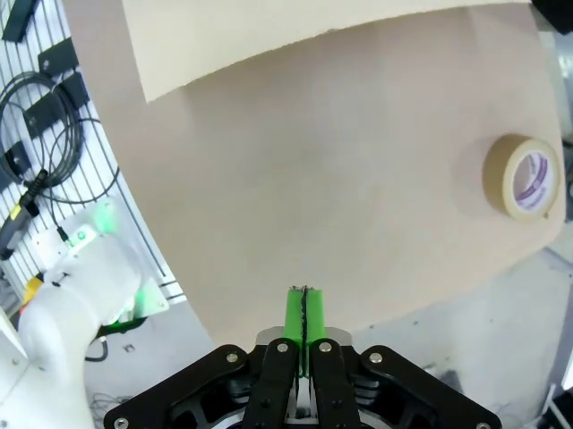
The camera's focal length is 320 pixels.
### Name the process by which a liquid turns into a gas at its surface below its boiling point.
Evaporation

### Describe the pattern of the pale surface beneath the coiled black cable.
It has parallel dark lines running along it.

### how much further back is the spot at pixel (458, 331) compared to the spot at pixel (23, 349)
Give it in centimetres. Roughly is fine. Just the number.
130

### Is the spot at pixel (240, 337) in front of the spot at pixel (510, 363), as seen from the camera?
Yes.

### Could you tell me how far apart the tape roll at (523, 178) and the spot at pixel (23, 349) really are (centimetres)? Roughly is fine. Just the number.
69

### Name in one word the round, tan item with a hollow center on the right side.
Tape

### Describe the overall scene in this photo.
A black gripper with bright green fingertips points at a work surface covered by brown paper, where a roll of tape sits near the right edge. A lighter sheet lies across the top of the paper. On the left are a white robot arm, coiled black cable and a light slatted surface.

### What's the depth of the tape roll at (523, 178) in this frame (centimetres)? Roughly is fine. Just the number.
37

